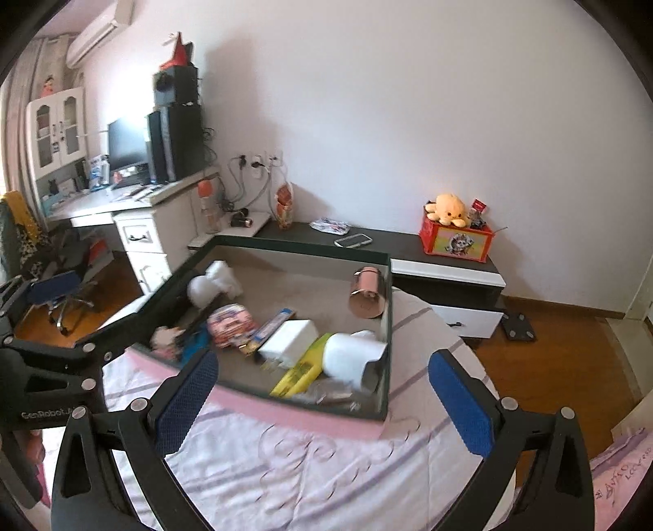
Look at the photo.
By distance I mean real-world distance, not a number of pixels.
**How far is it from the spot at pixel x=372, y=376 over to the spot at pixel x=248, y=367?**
127 mm

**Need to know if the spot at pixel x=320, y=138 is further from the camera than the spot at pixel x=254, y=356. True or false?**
true

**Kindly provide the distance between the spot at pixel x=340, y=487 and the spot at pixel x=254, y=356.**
160 mm

